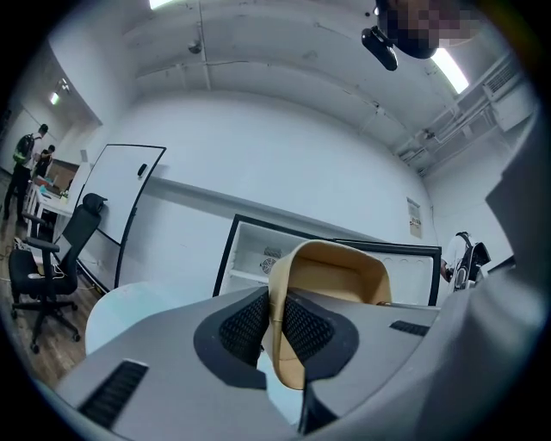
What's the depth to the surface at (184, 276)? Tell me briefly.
0.914 metres or so.
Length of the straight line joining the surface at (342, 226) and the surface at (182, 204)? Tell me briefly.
Looks like 1.484 metres.
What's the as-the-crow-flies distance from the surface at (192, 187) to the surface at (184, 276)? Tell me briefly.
Around 0.764 metres.
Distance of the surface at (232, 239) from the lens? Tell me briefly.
Estimated at 0.449 metres.
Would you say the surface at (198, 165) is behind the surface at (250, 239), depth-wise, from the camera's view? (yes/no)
Yes.
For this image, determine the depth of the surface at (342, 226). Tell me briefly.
Its depth is about 1.112 metres.
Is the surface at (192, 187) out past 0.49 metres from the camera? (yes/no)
Yes.
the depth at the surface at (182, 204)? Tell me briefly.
Estimated at 1.056 metres.
